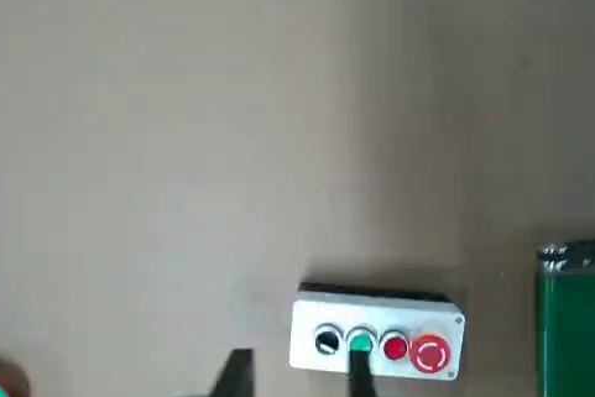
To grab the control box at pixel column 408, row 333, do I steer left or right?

Looks like right.

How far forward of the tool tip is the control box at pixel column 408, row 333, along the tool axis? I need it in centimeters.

Roughly 31.0 cm.

